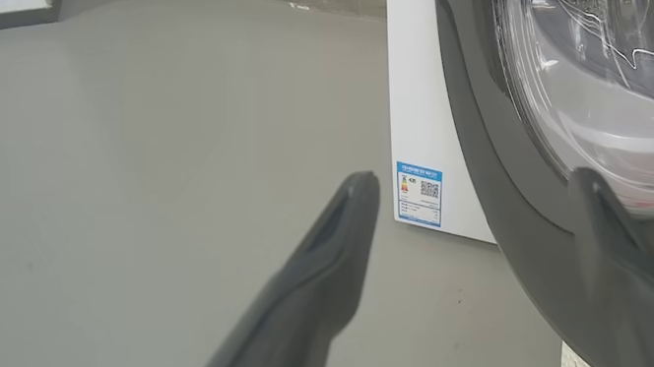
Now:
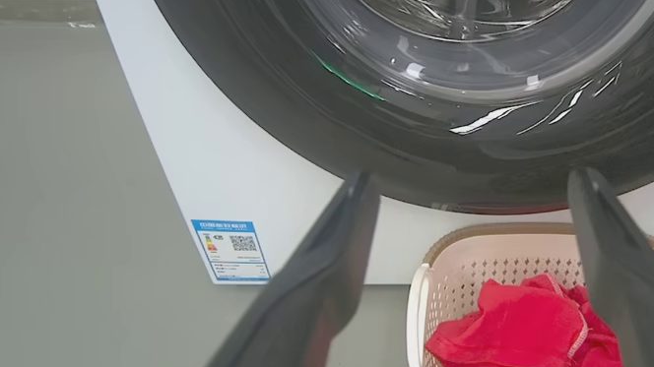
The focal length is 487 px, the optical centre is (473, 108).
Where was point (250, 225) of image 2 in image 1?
[439, 175]
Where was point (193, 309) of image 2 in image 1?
[377, 236]
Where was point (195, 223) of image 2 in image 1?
[399, 165]
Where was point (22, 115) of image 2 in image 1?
[252, 68]
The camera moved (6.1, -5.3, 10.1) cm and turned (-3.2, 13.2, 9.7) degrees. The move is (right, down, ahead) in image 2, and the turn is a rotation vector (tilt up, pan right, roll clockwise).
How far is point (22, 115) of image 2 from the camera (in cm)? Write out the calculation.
Match in image 1: (252, 68)
Lens distortion: too large to triangulate
Depth by eye: about 81.8 cm
